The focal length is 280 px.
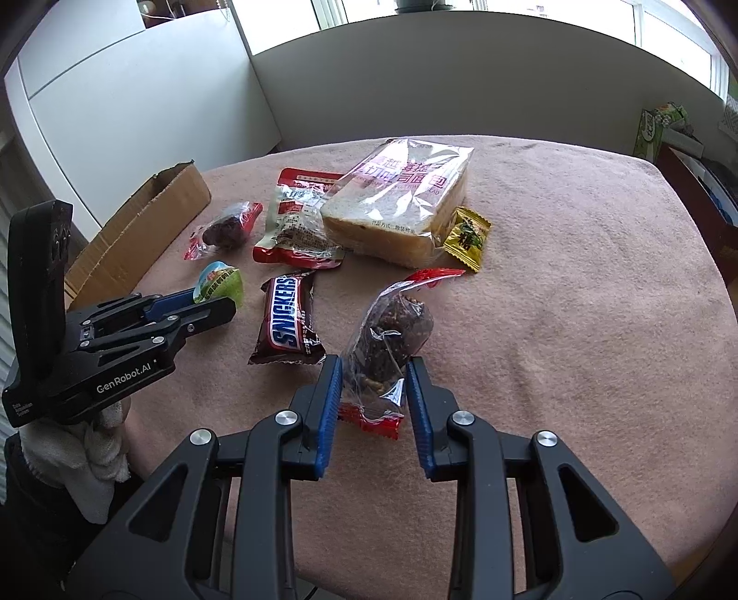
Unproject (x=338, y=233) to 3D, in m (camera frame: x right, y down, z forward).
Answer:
(-0.021, -0.038, 0.186)

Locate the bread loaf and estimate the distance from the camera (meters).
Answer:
[401,203], 0.169 meters

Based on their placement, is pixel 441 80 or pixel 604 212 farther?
pixel 441 80

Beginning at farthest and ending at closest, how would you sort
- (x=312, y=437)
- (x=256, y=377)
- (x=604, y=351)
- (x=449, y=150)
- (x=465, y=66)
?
(x=465, y=66), (x=449, y=150), (x=256, y=377), (x=604, y=351), (x=312, y=437)

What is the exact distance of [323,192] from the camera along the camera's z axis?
0.232 m

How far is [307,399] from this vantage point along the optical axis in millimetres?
87

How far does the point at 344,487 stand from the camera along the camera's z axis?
10.9 cm

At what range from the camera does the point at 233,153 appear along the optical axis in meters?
0.628

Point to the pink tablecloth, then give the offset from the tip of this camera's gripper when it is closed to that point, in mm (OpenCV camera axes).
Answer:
[576,286], offset (128, -39, 14)

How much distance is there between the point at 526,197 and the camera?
0.665ft

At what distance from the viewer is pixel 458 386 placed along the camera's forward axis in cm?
12.8

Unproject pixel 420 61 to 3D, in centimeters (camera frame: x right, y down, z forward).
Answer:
(12.3, -56.2, 51.8)

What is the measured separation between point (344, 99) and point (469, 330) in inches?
29.84

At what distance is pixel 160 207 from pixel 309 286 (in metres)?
0.245

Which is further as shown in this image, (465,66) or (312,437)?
(465,66)

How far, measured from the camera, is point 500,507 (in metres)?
0.043

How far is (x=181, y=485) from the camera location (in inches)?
1.91

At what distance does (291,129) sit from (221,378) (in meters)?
0.840

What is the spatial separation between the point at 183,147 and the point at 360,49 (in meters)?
0.487
